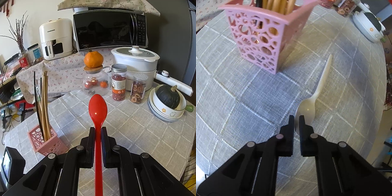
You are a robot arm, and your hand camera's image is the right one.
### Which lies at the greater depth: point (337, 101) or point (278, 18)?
point (337, 101)

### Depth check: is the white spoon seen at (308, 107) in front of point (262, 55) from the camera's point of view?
No.

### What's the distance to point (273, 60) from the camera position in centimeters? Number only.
9.7

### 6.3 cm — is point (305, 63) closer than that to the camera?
No.

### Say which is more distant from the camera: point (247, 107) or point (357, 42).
point (357, 42)

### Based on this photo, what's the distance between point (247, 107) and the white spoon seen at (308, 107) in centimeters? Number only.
8.9

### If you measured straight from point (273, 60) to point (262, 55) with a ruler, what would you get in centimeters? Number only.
1.6

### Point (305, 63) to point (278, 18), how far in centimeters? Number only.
11.6

